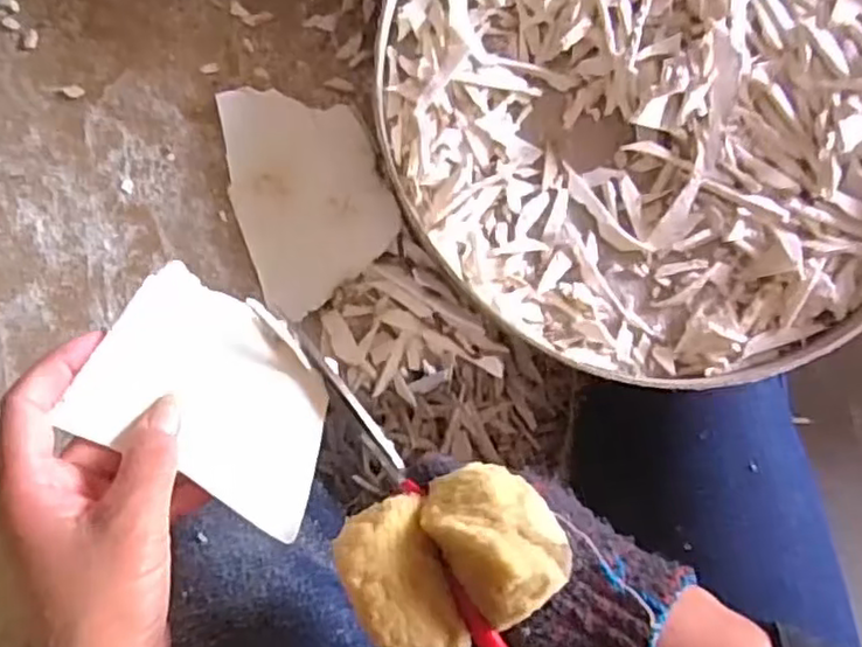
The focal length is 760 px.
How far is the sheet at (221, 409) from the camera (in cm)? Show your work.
Endpoints: (76, 373), (311, 491)
Real size ≈ 11.2 cm
Size in pixels = sqrt((311 - 76)^2 + (491 - 373)^2) = 263 px
Distance = focal length * real size / size in pixels = 760 * 11.2 / 263 = 32.4 cm
